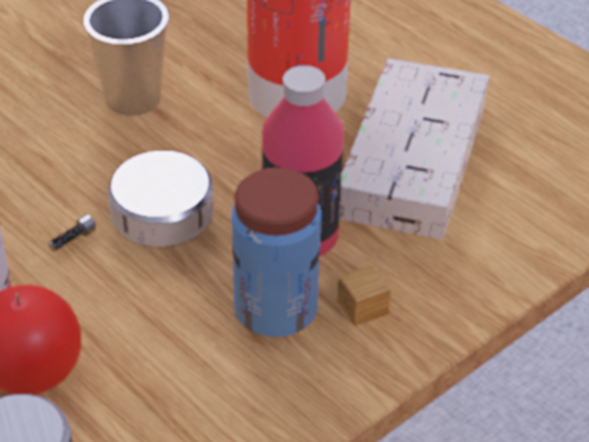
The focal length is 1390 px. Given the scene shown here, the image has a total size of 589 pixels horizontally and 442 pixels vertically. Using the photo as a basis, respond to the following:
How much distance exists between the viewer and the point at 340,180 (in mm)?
1077

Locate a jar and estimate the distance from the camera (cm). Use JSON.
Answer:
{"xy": [276, 252], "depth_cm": 97.9}

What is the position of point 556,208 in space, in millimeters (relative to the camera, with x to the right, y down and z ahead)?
(212, -9, 1154)

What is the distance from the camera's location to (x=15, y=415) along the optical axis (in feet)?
2.736

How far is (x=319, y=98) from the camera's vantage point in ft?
3.357

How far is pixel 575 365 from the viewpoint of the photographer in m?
1.853

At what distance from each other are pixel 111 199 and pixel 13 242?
8.9cm

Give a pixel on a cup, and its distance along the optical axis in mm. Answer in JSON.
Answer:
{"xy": [128, 60], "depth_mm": 1185}

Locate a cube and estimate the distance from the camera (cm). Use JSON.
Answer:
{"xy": [364, 295], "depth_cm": 104.0}

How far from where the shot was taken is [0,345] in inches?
37.52

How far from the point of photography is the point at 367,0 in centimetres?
136.5

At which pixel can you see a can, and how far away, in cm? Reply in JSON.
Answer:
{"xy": [160, 199], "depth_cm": 110.6}

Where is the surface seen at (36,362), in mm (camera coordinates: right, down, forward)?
(-180, 98, 956)

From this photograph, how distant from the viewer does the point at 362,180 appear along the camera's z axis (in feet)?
3.681

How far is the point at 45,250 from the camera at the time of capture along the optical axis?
43.78 inches
